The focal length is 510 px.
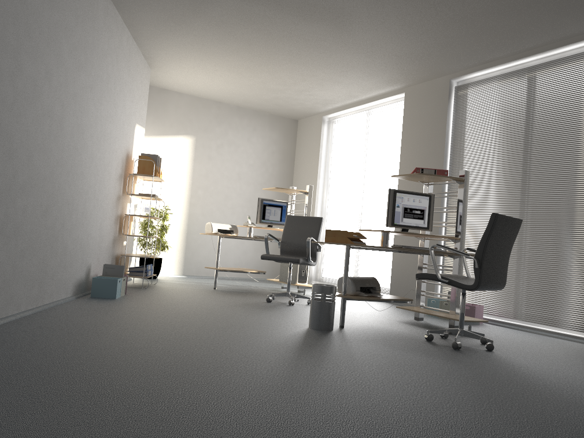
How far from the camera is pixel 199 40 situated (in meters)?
6.08

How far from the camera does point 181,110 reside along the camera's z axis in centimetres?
838

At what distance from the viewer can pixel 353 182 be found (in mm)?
8265

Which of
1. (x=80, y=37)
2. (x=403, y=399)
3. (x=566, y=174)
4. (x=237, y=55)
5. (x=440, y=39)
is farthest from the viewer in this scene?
(x=237, y=55)

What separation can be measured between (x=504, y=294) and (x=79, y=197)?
4496mm

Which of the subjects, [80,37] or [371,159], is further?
[371,159]

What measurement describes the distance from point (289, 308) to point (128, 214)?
233 cm

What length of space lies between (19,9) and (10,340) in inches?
82.2

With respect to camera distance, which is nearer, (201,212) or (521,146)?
(521,146)

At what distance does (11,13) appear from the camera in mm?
3218

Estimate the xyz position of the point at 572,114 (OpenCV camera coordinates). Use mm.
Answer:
(2817, -1044, 5144)

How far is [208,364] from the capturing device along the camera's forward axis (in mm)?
2775

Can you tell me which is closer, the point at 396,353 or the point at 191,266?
the point at 396,353

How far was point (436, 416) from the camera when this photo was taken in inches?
87.2

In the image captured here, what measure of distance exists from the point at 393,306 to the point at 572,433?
447 centimetres

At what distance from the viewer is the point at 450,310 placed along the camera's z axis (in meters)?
5.04

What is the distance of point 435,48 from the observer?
5.72m

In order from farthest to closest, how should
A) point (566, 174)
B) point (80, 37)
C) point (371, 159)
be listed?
point (371, 159) → point (566, 174) → point (80, 37)

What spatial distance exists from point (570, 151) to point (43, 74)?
15.8ft

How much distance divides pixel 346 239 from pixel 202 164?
4.62 m

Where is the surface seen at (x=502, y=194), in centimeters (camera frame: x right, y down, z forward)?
(236, -27, 574)

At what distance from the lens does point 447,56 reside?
5.93 m

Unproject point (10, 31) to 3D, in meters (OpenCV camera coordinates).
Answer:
(-1.77, -1.18, 3.22)
